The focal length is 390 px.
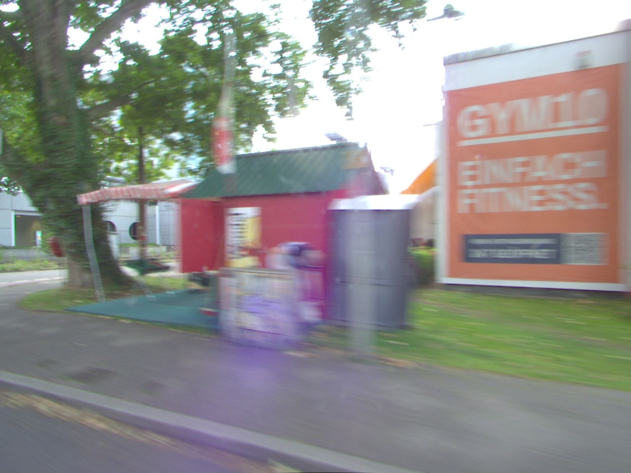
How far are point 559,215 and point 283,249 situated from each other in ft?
27.0

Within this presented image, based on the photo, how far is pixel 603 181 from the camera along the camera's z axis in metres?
9.60

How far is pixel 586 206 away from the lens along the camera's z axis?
9757 mm

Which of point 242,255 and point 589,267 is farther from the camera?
point 589,267

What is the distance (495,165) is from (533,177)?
1.02m

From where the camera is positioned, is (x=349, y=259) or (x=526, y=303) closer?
(x=349, y=259)

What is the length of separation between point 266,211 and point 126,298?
4.06 m

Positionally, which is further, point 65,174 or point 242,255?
point 65,174

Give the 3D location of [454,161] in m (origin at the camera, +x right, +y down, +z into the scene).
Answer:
(4.01, -2.08, 11.13)

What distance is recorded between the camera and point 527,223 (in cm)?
1033

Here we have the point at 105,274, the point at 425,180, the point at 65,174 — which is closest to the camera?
the point at 65,174

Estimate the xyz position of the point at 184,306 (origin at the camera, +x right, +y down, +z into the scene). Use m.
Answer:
(-2.56, 1.31, 7.61)

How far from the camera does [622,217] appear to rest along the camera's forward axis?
943 centimetres

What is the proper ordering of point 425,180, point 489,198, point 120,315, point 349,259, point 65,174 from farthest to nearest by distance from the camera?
1. point 425,180
2. point 489,198
3. point 65,174
4. point 120,315
5. point 349,259

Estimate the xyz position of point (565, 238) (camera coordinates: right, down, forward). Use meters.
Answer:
(6.52, 0.05, 9.93)

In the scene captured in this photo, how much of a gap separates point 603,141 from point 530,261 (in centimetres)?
334

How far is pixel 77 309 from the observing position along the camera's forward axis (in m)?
7.39

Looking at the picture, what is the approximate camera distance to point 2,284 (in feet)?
44.0

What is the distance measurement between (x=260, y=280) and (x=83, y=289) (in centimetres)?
626

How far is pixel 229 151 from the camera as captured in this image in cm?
733

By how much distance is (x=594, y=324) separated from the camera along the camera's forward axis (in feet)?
22.5

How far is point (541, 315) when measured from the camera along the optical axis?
772cm

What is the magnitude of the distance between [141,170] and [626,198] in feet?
50.3
